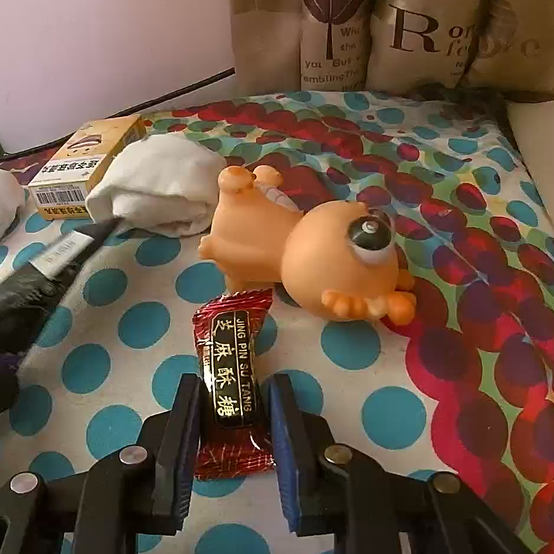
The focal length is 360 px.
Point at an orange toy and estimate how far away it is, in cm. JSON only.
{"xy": [332, 258], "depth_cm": 11.2}
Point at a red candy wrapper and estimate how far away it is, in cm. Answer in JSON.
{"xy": [234, 432], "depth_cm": 11.0}
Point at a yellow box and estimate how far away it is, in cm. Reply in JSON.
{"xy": [60, 186], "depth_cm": 19.0}
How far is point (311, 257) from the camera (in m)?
0.116
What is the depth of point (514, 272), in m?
0.145
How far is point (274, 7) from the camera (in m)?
0.226
